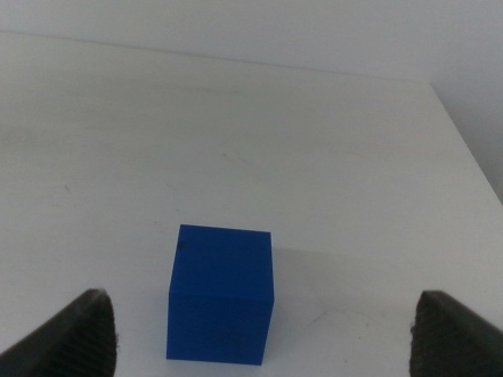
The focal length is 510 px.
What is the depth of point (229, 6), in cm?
59.0
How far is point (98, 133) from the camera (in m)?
0.45
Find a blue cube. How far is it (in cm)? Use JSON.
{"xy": [220, 293], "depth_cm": 23.9}
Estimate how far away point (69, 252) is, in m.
0.33
